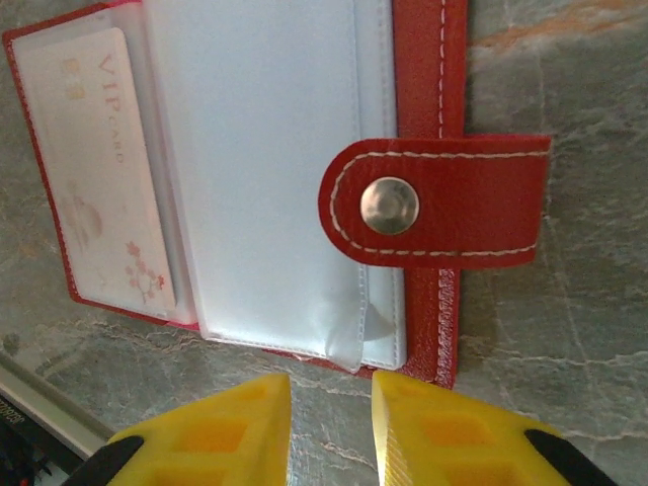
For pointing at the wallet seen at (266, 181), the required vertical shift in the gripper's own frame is up.
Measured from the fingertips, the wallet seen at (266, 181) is 5 centimeters away.
